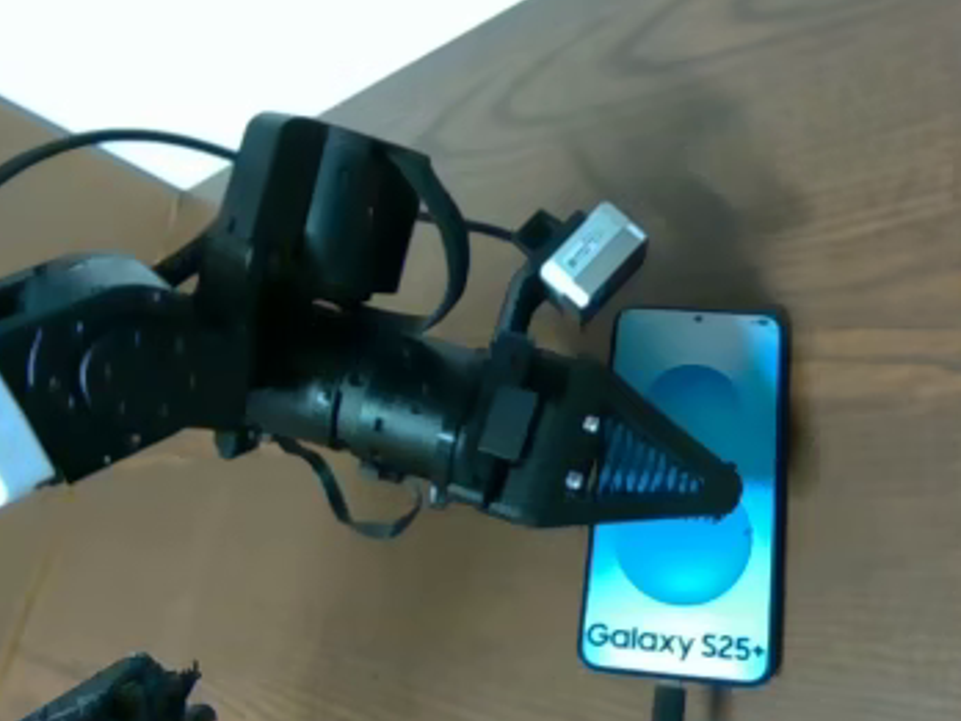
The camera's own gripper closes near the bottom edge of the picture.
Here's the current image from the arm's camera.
The depth at the phone is 35.4 centimeters.
Lining my fingers up with the phone takes a sideways move of 3.5 centimeters right.
